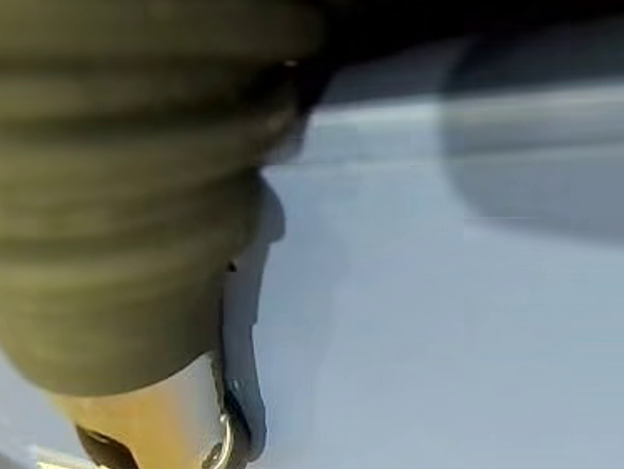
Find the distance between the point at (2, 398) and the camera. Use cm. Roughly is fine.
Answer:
about 13 centimetres
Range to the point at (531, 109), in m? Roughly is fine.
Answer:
about 0.05 metres
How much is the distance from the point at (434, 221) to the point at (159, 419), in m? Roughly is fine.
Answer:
about 0.05 metres
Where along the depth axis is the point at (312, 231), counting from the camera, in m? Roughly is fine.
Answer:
about 0.07 metres
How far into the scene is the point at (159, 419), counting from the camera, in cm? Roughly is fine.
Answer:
about 8 centimetres
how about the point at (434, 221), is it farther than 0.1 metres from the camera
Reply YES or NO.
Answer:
NO
